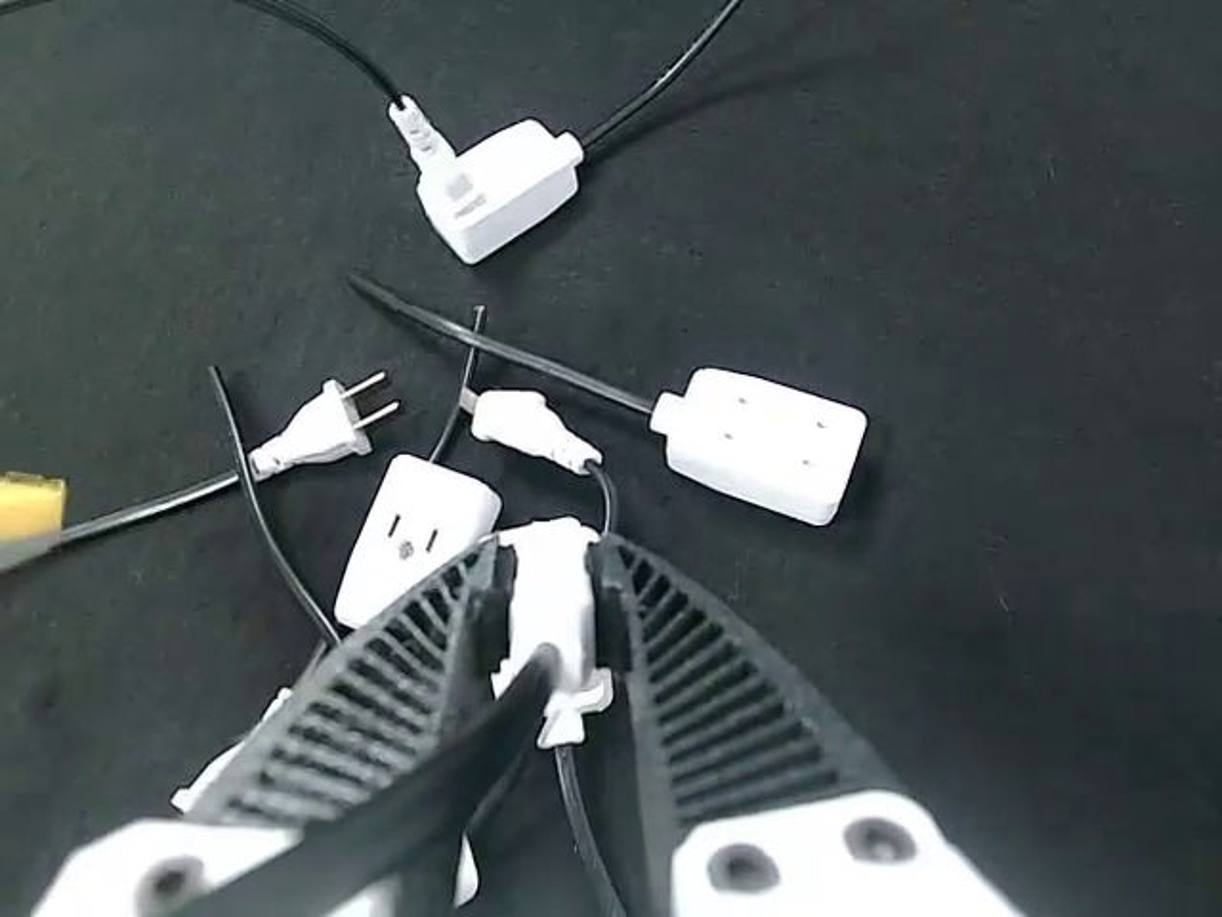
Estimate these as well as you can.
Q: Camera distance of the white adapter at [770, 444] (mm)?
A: 225 mm or so.
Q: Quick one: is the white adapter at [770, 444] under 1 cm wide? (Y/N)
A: N
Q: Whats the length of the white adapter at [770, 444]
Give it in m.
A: Roughly 0.056 m.
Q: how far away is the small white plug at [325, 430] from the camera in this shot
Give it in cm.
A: I'd say 26.2 cm.
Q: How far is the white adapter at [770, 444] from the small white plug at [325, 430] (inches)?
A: Estimated: 5.2 in.
